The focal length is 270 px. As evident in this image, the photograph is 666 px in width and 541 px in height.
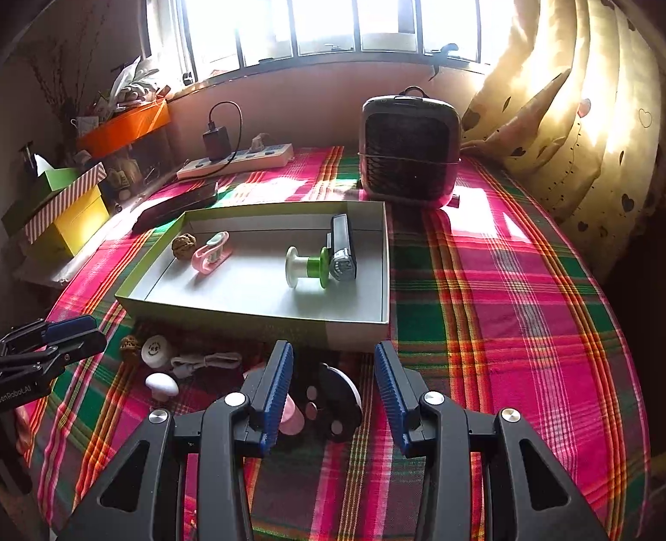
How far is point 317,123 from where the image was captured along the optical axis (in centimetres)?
54.2

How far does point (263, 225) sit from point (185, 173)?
344 millimetres

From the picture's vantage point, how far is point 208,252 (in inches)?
9.51

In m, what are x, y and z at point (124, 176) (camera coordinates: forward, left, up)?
(0.480, 0.521, 0.244)

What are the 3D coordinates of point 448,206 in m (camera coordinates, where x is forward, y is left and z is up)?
(0.315, -0.151, 0.085)

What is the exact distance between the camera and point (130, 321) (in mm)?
211

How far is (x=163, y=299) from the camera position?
8.95 inches

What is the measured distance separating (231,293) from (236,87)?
0.563m

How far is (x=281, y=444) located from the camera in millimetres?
132

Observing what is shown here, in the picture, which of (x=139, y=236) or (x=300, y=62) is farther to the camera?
(x=300, y=62)

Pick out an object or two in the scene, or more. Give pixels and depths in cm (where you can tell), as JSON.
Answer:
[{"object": "white cable", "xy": [206, 362]}, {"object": "shallow green-edged box", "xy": [256, 325], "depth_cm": 16.8}, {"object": "black paw-print disc", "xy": [331, 402], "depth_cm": 12.9}, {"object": "small heater", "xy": [410, 149], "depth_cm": 25.8}]

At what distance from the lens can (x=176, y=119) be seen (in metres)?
0.553

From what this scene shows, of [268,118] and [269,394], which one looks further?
[268,118]

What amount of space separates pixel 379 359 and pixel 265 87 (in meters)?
0.636

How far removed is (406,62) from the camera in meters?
0.423

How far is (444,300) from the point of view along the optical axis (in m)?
0.202

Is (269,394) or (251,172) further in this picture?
(251,172)

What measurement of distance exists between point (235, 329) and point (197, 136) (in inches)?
25.64
